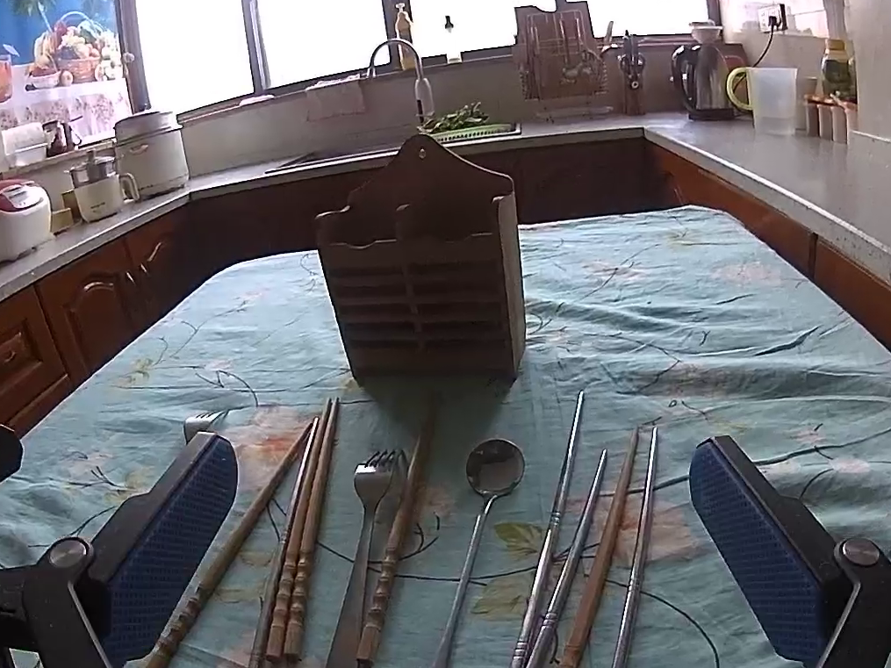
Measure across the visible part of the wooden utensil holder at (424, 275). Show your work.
True size ≈ 19.4 cm
Edge pixels: (409, 137), (429, 377)
Size in the image = √((429 - 409)² + (377 - 137)²) = 241 px
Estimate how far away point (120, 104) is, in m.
2.04
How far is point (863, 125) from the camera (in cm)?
77.0
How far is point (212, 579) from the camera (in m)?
0.24
